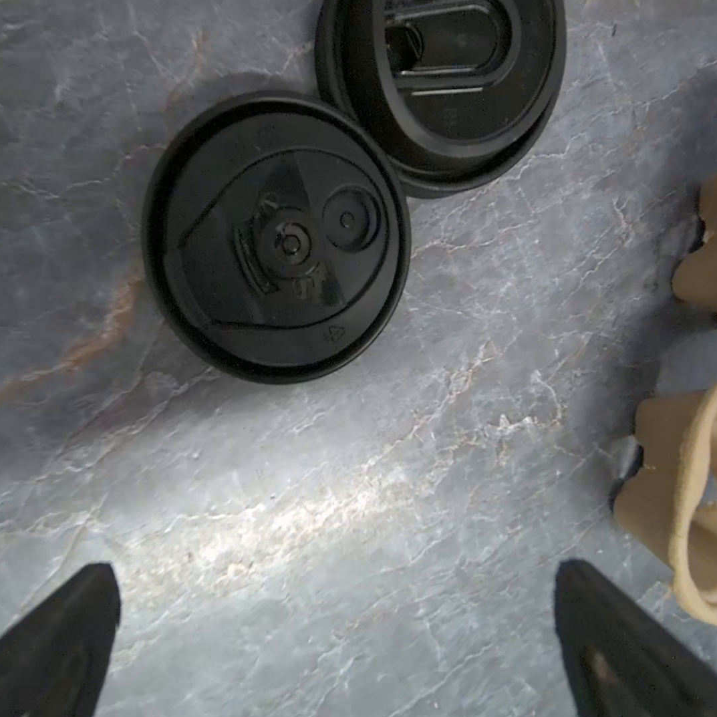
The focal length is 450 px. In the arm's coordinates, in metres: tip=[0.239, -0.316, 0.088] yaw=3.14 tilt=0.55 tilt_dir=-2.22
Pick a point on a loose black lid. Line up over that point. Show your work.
Loose black lid: pixel (278, 239)
Spot straight below the gripper: (250, 475)
Gap right in the picture ≈ 0.004 m
Gap up in the picture ≈ 0.076 m
Picture right, in the arm's axes = (cos(yaw), sin(yaw)) = (cos(3.14), sin(3.14)) = (-1.000, 0.002)
Picture up, in the arm's axes = (-sin(yaw), cos(yaw)) = (-0.002, -1.000)
Move = gap right × picture right + gap up × picture up = 0.004 × (-1.000, 0.002) + 0.076 × (-0.002, -1.000) = (-0.004, -0.076) m
Target = tip + move = (0.239, -0.316) + (-0.004, -0.076) = (0.235, -0.392) m
Length of the move = √((-0.004)² + (-0.076)²) = 0.076 m
Lined up to begin with (within 0.02 m)? 0.076 ≥ 0.02, so no
